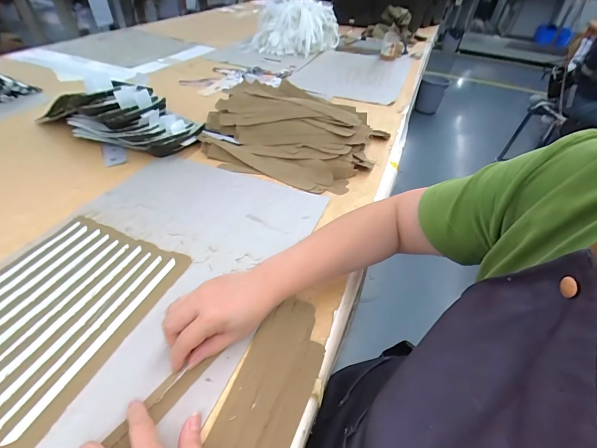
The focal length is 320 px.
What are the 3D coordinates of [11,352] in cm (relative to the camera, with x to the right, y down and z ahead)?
(-30.0, 13.5, 33.3)

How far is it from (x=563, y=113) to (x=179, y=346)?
2.099m

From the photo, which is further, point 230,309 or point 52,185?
point 52,185

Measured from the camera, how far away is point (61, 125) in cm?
69.2

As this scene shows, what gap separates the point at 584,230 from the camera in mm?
198

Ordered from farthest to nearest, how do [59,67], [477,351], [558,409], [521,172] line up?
[59,67] → [521,172] → [477,351] → [558,409]

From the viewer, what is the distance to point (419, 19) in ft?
5.143

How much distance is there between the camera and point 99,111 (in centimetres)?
60.0

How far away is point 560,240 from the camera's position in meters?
0.208

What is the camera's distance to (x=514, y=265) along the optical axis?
0.234m

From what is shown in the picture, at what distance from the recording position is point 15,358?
0.330m

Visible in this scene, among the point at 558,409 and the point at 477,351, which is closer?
the point at 558,409

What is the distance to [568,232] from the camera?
0.674ft

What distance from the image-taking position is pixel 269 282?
336mm

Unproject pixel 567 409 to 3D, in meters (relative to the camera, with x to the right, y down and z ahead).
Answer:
(0.128, 0.089, 0.148)

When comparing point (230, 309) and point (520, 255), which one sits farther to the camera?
point (230, 309)

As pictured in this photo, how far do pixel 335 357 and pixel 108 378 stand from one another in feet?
0.781

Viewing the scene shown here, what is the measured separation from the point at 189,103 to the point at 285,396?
76.4 centimetres

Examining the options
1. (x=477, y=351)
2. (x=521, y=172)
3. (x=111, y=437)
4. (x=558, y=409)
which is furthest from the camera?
(x=111, y=437)

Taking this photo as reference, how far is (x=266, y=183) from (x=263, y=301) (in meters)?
0.304

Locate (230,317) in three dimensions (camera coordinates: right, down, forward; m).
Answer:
(-0.067, 0.093, 0.314)

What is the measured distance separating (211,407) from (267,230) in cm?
25.6

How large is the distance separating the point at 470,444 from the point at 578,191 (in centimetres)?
17.6
